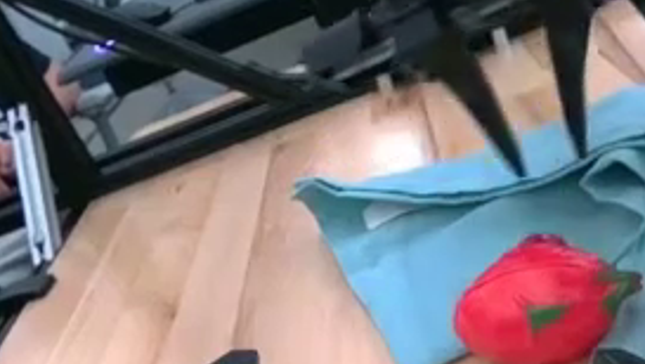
Camera-to-point (x=478, y=254) range?
Around 39.3 cm
Is it point (x=617, y=83) or point (x=438, y=362) that's closer to the camera?
Point (x=438, y=362)
Where along the depth axis is point (x=50, y=135), counting from the camera?
Around 73.2 cm
How far off is point (x=107, y=329) from whoever took this picture?
Around 51.5 cm
Of point (x=339, y=34) and point (x=105, y=348), which sits deeper in the scene?
Point (x=105, y=348)
